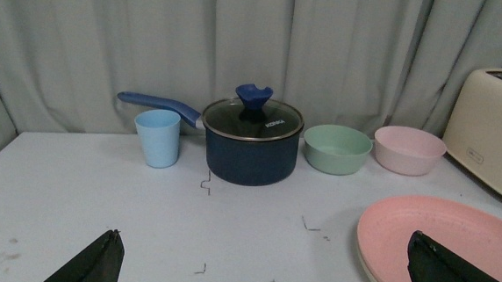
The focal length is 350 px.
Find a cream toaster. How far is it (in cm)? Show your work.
Location: (485, 119)
Edge pixels: (474, 70), (474, 175)
Size in the image = 175 − 70 = 105 px
Physical size ≈ 18.2 cm
Distance = focal length × physical size / size in the image = 350 × 18.2 / 105 = 60.7 cm
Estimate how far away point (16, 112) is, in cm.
69.0
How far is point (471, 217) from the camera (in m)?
0.474
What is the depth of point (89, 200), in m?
0.541
